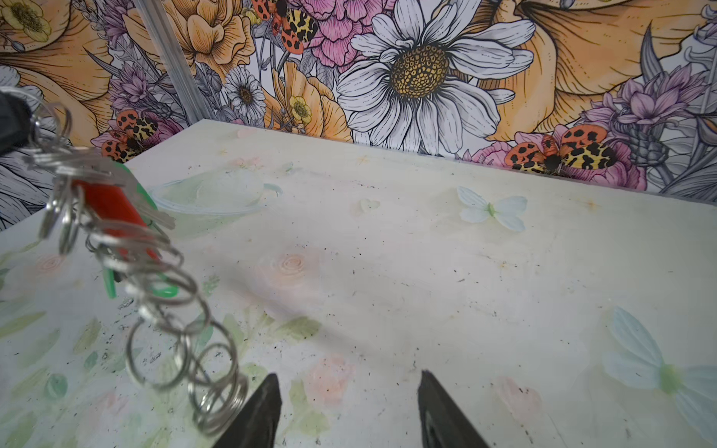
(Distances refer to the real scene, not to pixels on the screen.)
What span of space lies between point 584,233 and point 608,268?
57 millimetres

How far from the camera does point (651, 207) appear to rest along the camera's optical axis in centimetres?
39.7

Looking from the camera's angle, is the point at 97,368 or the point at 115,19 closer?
the point at 97,368

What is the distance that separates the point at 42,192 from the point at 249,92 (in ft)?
1.561

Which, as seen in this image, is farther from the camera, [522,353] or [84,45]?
[84,45]

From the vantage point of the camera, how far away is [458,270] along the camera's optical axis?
33.4cm

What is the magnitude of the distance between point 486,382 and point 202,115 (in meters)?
0.910

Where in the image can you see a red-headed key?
(106, 207)

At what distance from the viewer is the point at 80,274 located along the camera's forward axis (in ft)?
1.177

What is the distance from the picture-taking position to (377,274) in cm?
33.4

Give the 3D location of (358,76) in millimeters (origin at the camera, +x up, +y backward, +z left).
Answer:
(273, -531, 2)

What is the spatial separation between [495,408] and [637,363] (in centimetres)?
14.8

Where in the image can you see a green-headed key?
(162, 291)

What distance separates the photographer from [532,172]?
19.90 inches

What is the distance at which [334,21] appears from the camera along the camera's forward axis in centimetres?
49.1

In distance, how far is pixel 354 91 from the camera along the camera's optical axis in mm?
553

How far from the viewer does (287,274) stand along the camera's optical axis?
13.42 inches

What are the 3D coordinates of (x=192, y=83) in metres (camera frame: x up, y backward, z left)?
(0.363, -0.722, 0.463)

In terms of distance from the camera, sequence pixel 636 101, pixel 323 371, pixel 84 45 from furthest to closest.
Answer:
pixel 84 45 > pixel 636 101 > pixel 323 371
